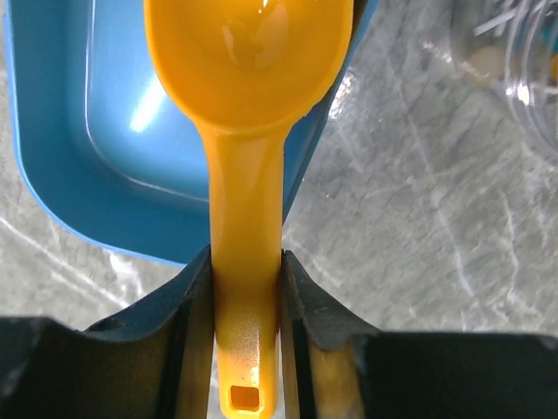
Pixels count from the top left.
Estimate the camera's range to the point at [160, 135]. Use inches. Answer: 6.7 in
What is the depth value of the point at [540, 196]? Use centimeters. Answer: 19.0 cm
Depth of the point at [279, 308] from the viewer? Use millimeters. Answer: 132 mm
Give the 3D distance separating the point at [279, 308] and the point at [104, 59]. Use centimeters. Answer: 12.0 cm
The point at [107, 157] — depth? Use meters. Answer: 0.174 m
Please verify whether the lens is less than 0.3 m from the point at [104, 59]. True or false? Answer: true
